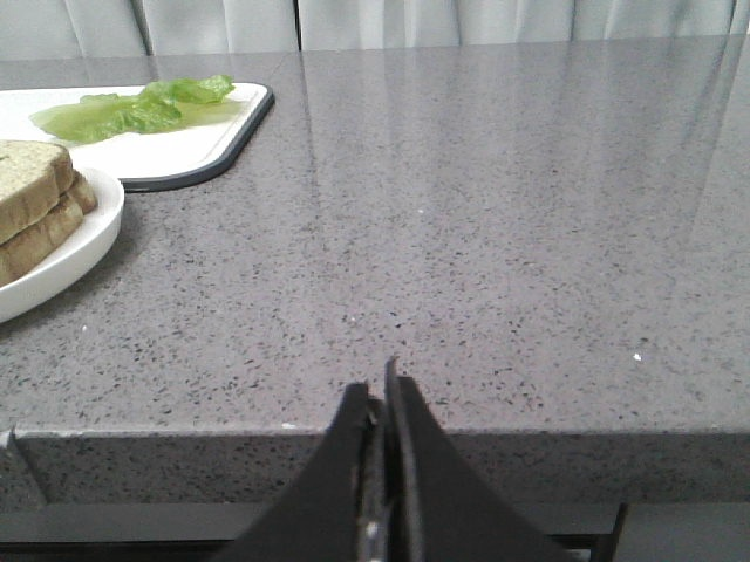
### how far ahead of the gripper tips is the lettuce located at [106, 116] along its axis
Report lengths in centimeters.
Approximately 36.8 cm.

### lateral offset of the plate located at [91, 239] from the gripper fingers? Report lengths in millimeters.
Left by 135 mm.

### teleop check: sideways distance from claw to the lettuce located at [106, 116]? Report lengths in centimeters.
Left by 21.3 cm.

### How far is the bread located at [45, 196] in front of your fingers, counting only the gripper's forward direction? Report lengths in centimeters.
Approximately 18.6 cm.

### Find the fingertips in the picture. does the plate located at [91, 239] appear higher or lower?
Higher.

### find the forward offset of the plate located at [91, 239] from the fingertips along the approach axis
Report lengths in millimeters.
Approximately 160 mm.

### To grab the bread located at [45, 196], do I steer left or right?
Left.

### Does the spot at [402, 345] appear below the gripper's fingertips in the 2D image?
No.

